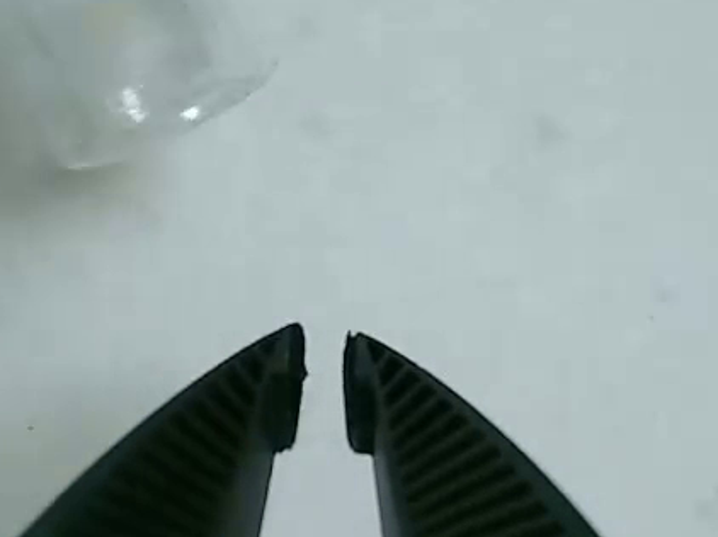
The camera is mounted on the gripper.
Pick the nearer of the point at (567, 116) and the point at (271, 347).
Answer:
point at (271, 347)
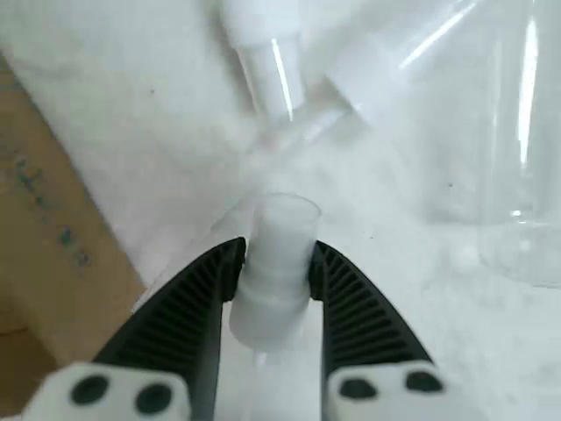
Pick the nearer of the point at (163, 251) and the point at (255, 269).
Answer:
point at (255, 269)
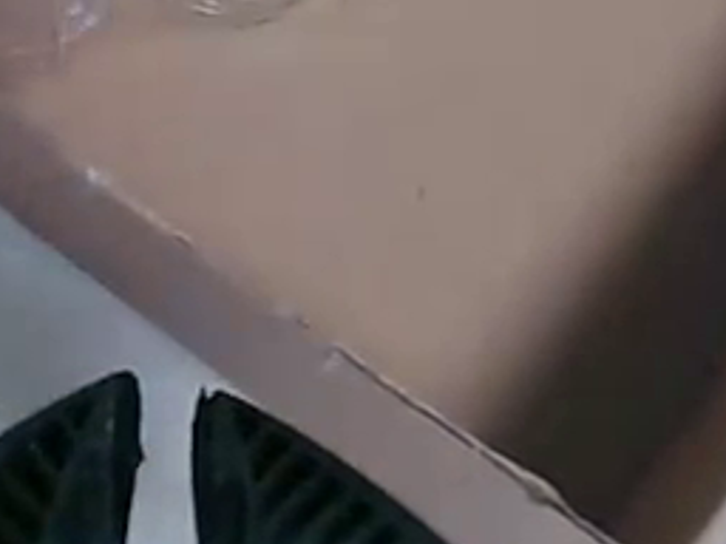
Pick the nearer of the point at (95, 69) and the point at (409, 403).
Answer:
point at (409, 403)
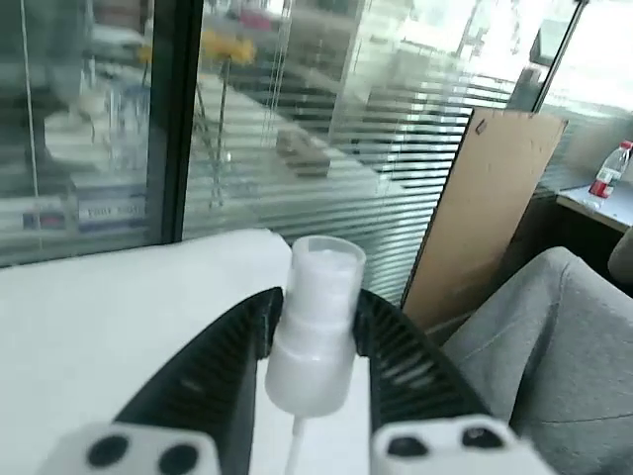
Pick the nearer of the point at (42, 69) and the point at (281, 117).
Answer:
point at (42, 69)
